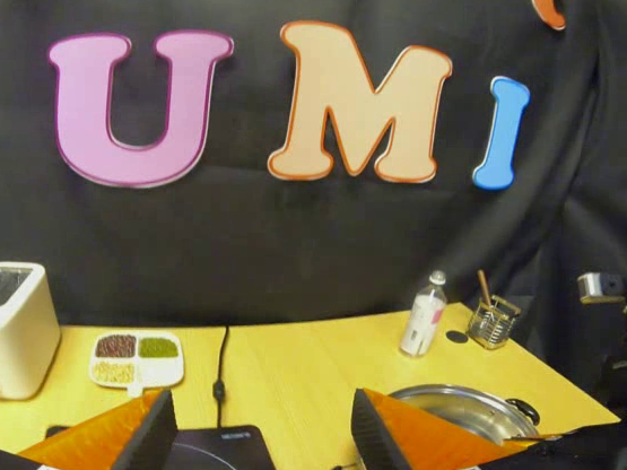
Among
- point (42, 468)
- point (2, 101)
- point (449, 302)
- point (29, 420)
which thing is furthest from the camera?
point (449, 302)

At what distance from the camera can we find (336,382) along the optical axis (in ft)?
1.765

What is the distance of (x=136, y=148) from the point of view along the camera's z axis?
48.8cm

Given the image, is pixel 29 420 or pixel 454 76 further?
pixel 454 76

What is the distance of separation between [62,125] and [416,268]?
2.473ft

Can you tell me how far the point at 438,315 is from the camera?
1.993 ft

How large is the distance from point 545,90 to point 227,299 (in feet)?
3.092

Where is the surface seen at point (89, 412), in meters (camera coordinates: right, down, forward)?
(-0.293, 0.278, 0.362)

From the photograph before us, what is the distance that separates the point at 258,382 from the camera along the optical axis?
0.512 m

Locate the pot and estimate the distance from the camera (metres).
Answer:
(459, 409), 0.374 metres

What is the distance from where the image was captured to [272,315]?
2.319 feet

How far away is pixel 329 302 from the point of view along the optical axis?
734mm

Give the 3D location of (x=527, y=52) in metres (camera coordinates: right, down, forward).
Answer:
(0.530, -0.484, 0.644)

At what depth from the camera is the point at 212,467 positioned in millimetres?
298

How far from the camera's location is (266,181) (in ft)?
1.889

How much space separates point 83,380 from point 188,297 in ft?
0.868

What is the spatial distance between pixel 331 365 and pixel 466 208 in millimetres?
479

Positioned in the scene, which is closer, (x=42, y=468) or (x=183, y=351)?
(x=42, y=468)
